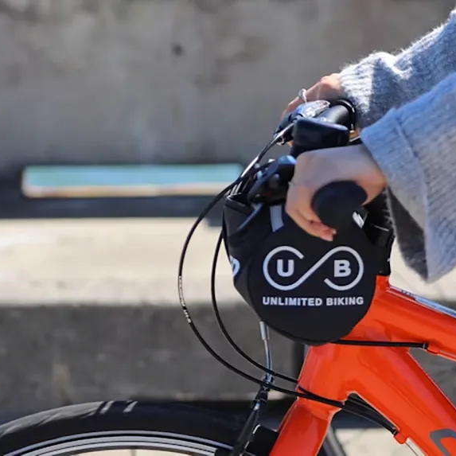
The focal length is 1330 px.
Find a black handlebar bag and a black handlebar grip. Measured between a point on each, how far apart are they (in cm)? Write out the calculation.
Black handlebar bag: at (299, 272), depth ≈ 113.3 cm
Black handlebar grip: at (338, 203), depth ≈ 106.9 cm
Offset across the image ≈ 6.6 cm
Depth offset = 113.3 − 106.9 = 6.4 cm
Total distance = √(offset across the image² + depth offset²) = √(6.6² + 6.4²) = 9.2 cm
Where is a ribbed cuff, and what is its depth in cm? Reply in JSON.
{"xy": [402, 188], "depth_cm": 106.1}
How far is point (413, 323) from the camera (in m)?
1.270
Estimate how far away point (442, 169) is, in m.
1.058
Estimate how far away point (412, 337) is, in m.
1.273
